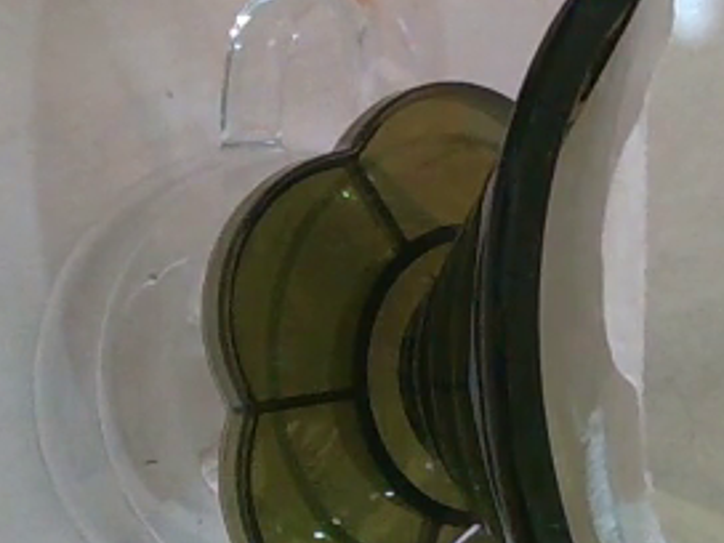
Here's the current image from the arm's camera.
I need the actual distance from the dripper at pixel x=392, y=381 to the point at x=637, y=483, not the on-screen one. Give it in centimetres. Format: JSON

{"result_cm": 8.2}

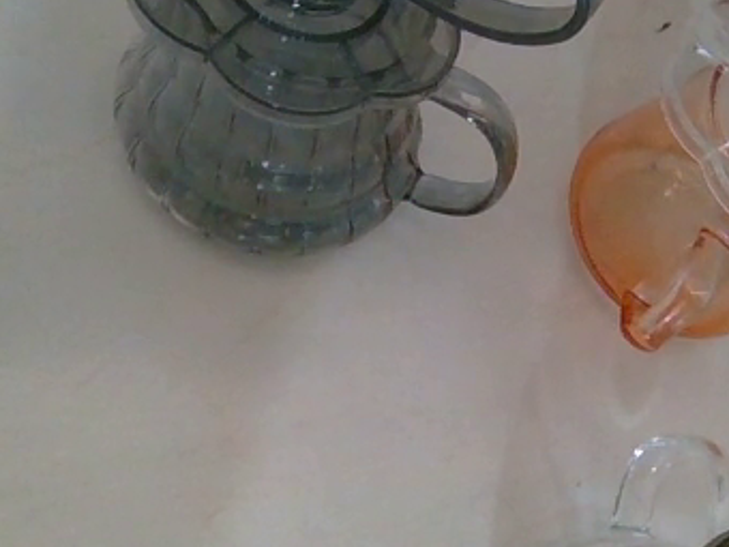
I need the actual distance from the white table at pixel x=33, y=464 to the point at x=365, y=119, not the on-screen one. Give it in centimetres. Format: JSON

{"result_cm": 15.0}

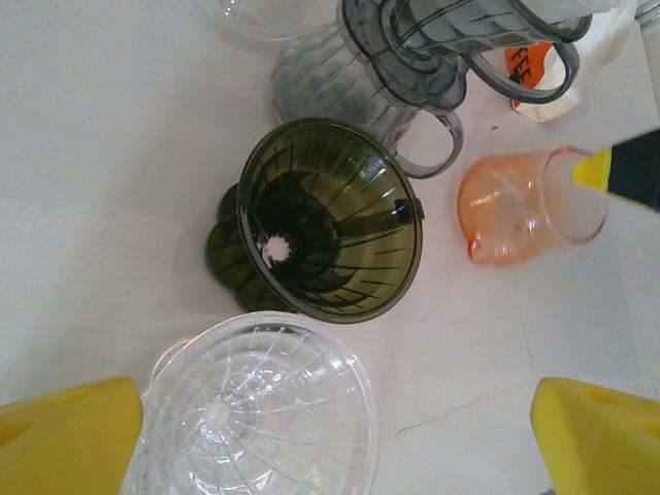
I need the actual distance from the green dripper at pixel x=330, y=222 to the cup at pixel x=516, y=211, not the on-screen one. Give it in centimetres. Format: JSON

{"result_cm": 15.2}

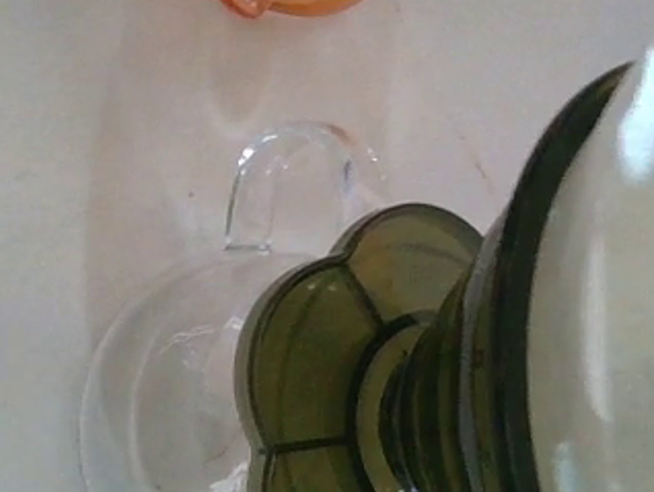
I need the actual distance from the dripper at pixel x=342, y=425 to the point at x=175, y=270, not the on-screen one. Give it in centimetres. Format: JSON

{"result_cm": 11.1}

